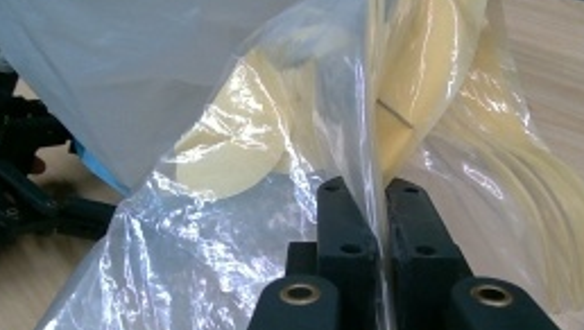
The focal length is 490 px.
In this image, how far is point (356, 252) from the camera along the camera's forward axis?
79 mm

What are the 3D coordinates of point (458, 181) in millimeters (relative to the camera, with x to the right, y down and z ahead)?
(45, 5, 131)

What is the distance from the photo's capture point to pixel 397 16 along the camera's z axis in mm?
142

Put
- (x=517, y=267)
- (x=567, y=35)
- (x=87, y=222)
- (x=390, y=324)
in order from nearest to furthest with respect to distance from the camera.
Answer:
1. (x=390, y=324)
2. (x=517, y=267)
3. (x=87, y=222)
4. (x=567, y=35)

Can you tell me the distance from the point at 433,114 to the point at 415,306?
0.224ft

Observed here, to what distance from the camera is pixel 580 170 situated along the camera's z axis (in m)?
0.302

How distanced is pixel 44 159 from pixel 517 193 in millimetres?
386

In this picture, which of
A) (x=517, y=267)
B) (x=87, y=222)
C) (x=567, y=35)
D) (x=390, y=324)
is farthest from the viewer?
(x=567, y=35)

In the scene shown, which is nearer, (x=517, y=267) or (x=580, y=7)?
(x=517, y=267)

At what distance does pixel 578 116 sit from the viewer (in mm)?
339

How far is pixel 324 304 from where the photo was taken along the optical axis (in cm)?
6.8

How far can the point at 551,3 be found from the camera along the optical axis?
0.457 meters

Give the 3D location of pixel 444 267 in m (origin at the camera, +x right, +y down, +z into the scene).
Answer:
(0.024, 0.016, 0.074)

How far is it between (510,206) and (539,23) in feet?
1.236

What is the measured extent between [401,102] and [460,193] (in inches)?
1.15

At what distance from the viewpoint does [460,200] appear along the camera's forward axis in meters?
0.128

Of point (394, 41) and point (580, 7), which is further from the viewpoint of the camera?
point (580, 7)

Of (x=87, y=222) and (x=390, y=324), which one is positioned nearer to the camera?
(x=390, y=324)

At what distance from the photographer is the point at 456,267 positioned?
0.075 metres

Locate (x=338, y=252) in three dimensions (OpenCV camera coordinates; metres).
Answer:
(0.008, 0.014, 0.078)

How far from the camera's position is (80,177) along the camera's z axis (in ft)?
1.270
